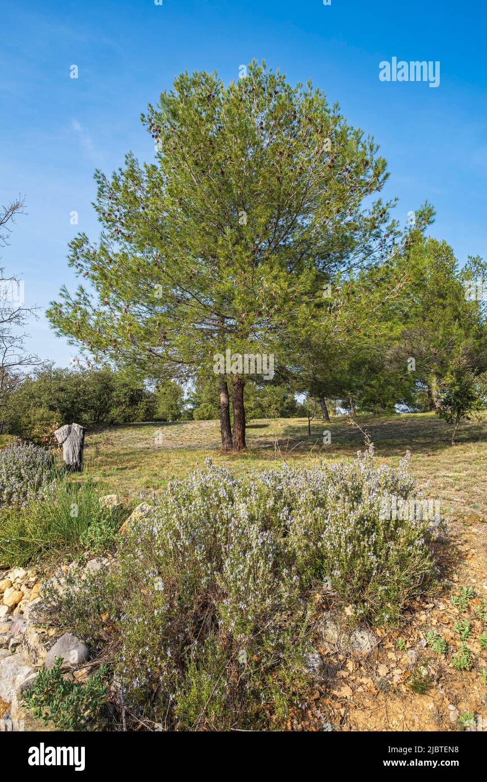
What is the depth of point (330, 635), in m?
2.924
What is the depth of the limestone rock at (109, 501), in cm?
518.0
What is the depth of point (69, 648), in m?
2.715
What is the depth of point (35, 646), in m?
2.965
